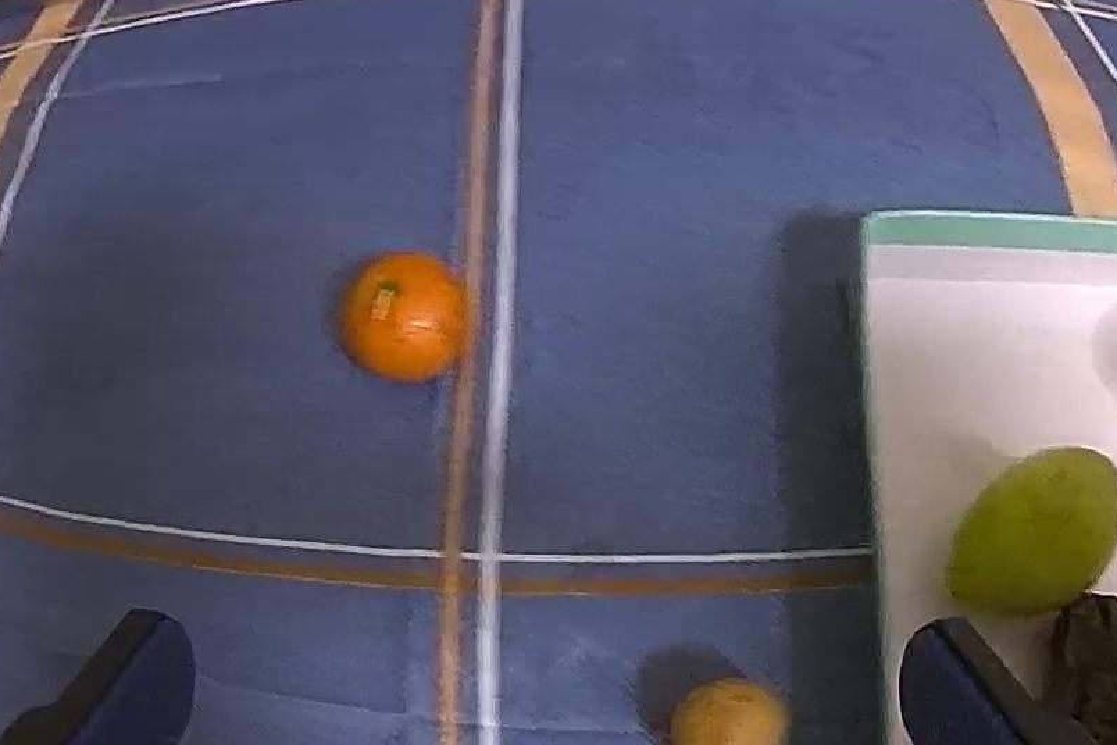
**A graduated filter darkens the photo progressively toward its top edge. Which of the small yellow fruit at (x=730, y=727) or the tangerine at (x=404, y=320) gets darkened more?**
The tangerine.

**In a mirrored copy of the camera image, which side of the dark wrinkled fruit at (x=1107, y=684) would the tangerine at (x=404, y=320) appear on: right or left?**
Right.

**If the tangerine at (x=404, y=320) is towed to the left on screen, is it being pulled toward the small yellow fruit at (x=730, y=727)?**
No.

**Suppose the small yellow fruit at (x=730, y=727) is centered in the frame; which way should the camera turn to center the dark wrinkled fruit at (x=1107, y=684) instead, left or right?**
Right.

